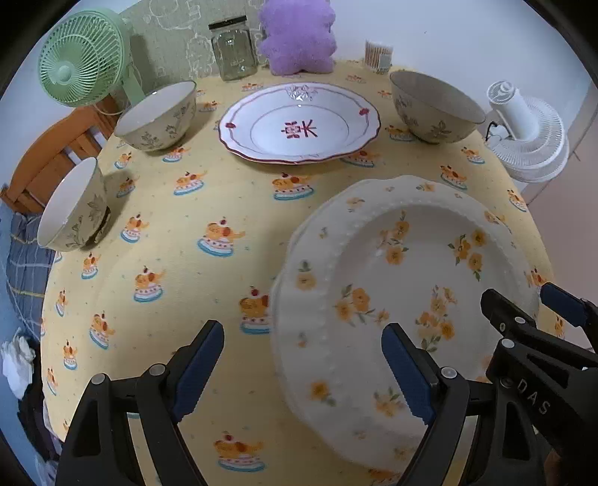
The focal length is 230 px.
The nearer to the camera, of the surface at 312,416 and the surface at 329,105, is the surface at 312,416.
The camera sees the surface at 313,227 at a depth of 14.2 cm.
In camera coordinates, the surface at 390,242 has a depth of 15.6 cm.
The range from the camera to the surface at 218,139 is 24.9 cm.
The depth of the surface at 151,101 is 22.5 cm.
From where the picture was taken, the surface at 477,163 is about 22.2 cm away.
